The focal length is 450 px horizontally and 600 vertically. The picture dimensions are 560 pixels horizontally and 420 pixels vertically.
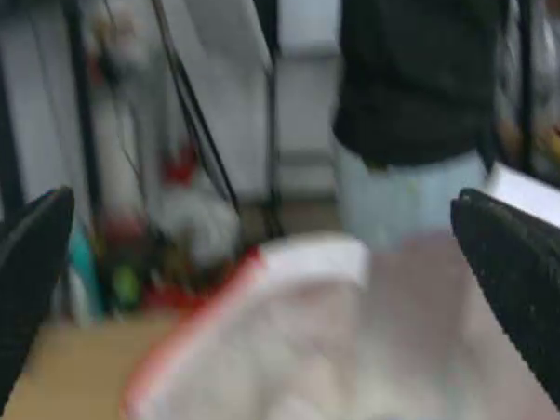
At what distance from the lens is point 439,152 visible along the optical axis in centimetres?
94.1

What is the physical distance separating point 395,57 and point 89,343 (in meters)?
0.669

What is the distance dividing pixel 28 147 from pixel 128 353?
537 mm

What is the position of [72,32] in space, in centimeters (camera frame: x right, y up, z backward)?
(-59.2, 38.3, -122.7)

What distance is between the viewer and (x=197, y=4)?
69.78 inches

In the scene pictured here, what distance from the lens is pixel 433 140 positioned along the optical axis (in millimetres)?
930

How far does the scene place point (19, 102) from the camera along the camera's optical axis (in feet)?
3.108

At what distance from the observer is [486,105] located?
3.121 feet

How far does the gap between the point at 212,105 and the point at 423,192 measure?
200.4 cm

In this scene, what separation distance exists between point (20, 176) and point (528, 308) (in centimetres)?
93.5

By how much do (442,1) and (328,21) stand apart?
6.034 feet

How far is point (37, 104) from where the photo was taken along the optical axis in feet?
3.441

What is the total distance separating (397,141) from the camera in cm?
93.2

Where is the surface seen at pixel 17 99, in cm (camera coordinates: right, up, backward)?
(-58.1, 18.4, -93.9)

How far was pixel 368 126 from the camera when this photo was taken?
0.947 metres

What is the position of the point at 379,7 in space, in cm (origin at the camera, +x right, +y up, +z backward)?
(18.3, 28.3, -86.3)

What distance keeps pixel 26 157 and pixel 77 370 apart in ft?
1.669

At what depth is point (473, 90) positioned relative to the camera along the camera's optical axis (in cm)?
91.7
